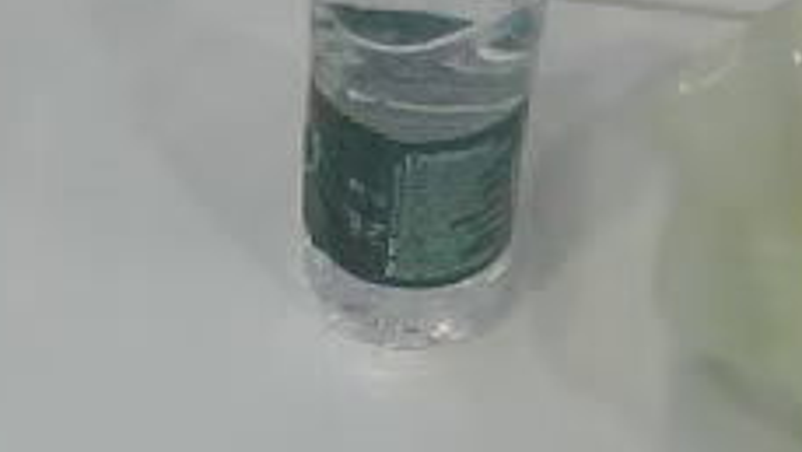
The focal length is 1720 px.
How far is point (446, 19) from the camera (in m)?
0.396
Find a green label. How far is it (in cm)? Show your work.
Position in the image: (411, 218)
Opposite edges: (306, 185), (512, 200)
Size in pixels = sqrt((512 - 306)^2 + (200 - 185)^2) = 207 px
Physical size ≈ 5.3 cm
Depth = focal length * physical size / size in pixels = 1720 * 5.3 / 207 = 44.0 cm
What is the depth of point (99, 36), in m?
0.557
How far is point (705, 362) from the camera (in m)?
0.479
